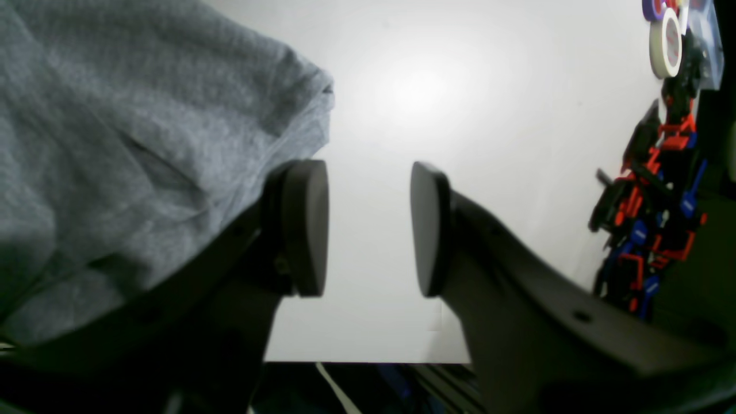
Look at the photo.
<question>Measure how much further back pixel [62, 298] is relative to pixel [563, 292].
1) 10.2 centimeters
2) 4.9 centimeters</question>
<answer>1)</answer>
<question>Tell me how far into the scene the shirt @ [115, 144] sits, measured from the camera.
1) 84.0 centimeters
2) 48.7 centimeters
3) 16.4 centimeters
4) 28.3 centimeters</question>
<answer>3)</answer>
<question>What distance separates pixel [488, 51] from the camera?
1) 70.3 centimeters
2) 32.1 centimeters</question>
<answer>2)</answer>
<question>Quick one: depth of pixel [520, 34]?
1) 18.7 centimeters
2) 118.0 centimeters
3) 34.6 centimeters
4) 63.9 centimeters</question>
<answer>3)</answer>
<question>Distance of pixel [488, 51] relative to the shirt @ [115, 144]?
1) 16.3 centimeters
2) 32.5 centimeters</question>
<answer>2)</answer>
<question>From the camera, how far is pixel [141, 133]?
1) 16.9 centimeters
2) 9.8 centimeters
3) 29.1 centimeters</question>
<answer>1)</answer>
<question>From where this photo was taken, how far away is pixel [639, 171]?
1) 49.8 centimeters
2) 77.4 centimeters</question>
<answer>1)</answer>
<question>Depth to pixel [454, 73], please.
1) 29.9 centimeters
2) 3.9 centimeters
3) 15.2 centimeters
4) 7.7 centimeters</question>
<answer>1)</answer>
